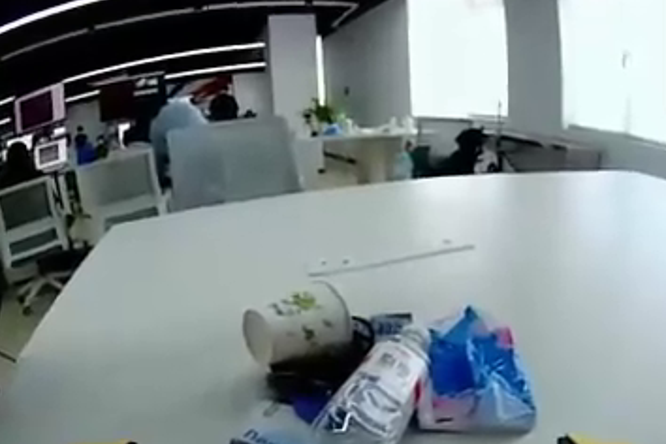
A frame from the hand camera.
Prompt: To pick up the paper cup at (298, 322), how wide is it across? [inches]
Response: 2.4 in

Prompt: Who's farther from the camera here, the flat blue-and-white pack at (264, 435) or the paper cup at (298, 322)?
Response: The paper cup is further away.

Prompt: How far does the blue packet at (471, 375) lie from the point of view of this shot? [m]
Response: Roughly 0.300 m.

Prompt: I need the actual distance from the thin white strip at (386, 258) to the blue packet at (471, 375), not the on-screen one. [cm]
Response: Somewhere around 35.6 cm.

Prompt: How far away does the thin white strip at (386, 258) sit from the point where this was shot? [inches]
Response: Roughly 25.1 in from the viewpoint.

